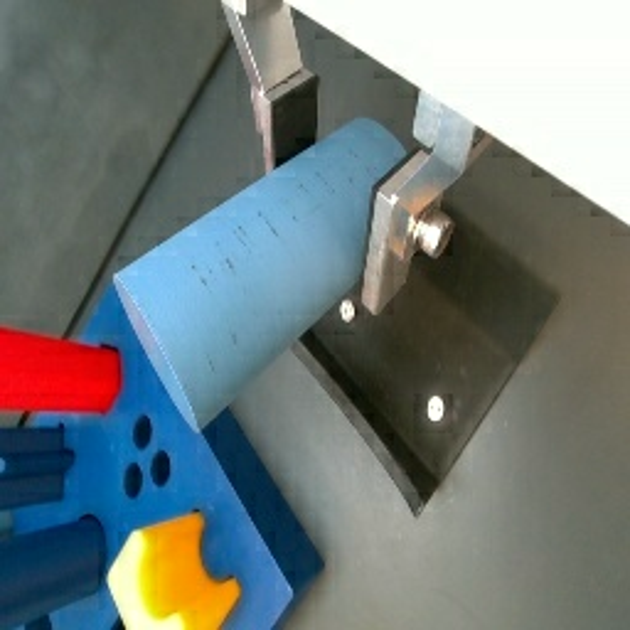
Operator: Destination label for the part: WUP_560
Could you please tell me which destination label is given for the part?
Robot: The destination label for the part is WUP_560.
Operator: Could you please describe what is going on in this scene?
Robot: Metal gripper fingers are positioned on either side of a light blue cylinder with small dark marks on its surface. Nearby is a blue board with holes, holding red, yellow and dark blue pieces, and a dark tray-like piece with two light-coloured screw-like dots lies on the grey surface.
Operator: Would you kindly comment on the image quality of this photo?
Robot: Fairly clear, but low resolution.
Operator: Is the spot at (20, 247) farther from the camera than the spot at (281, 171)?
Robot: yes
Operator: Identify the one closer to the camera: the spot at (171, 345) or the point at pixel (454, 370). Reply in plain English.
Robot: Looks like the spot at (171, 345).
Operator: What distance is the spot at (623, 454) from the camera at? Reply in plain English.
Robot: Approximately 20.4 cm.
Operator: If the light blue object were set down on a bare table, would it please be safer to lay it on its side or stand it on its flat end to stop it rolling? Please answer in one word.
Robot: End
